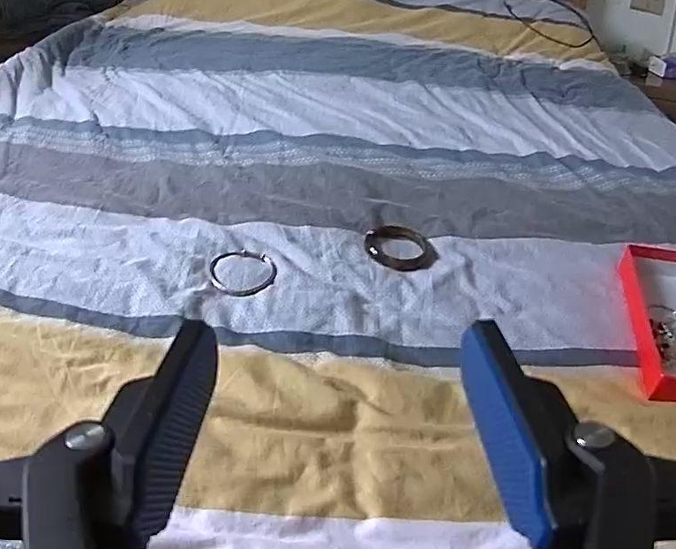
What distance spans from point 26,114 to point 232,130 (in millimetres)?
413

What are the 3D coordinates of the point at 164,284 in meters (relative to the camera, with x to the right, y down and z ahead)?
(-0.177, 0.014, 0.538)

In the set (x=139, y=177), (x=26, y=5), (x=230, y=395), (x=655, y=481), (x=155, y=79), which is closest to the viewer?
(x=655, y=481)

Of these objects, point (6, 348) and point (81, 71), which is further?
point (81, 71)

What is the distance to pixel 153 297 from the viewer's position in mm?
520

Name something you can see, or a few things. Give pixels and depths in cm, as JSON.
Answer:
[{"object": "striped bed", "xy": [260, 124], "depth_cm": 86.2}]

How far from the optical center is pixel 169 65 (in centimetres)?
112.2

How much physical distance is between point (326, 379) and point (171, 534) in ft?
0.61

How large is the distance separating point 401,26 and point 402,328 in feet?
3.98

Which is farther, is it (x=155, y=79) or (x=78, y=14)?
(x=78, y=14)

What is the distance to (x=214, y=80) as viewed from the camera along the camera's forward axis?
3.385 ft

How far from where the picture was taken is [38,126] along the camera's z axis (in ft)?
2.66

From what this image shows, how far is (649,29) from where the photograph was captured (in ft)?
6.08

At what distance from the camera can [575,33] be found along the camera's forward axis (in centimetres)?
149.0

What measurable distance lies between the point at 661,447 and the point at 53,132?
0.94 metres

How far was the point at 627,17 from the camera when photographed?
6.003 feet

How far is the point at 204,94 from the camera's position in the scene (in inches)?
37.88

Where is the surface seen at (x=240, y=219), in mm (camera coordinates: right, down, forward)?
(-117, -65, 644)
